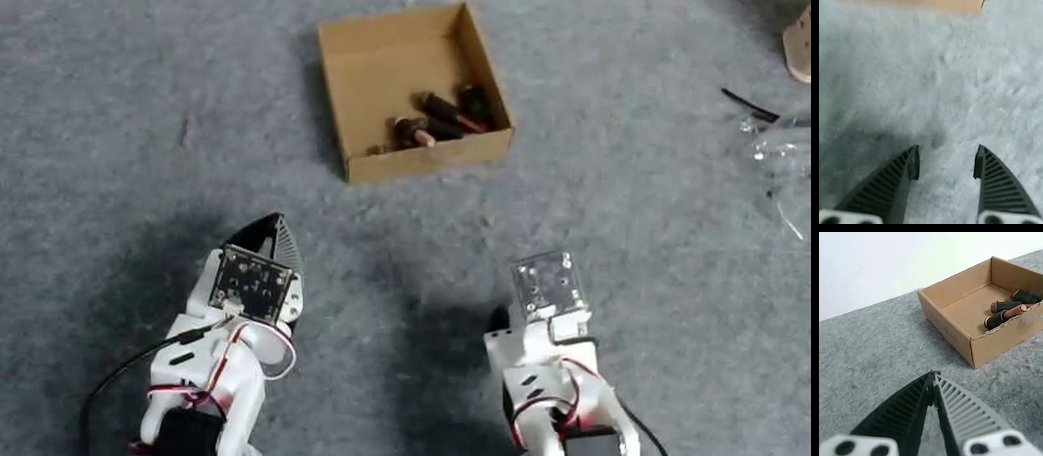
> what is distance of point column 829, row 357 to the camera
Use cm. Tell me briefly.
About 35.3 cm from the camera.
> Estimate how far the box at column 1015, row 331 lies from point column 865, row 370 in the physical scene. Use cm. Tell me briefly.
About 20.8 cm, straight-line.
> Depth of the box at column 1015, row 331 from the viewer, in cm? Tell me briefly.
Roughly 24.5 cm from the viewpoint.
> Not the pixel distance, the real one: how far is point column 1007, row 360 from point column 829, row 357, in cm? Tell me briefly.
Best guess: 27.6 cm.
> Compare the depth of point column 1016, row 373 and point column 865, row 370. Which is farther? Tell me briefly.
Point column 865, row 370 is more distant.
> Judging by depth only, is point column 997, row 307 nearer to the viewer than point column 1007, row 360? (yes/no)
no
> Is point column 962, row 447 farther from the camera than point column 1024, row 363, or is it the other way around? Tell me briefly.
I'd go with point column 1024, row 363.
